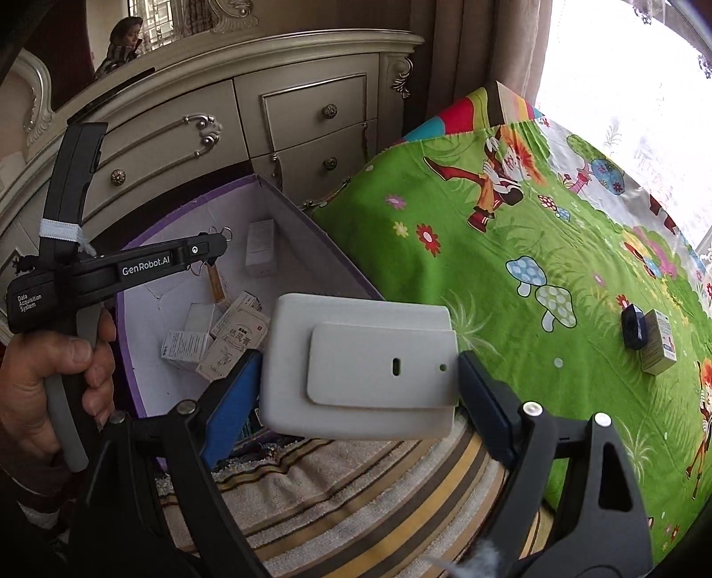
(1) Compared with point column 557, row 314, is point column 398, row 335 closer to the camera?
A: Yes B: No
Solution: A
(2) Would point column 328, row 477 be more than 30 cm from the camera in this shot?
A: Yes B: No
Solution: B
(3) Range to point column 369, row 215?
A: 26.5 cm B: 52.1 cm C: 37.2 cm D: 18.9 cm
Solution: A
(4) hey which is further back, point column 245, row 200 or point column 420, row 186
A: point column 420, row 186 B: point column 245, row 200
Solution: B
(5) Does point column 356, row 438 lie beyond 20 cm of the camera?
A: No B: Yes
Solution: A
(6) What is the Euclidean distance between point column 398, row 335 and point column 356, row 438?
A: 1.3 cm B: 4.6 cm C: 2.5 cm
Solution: B
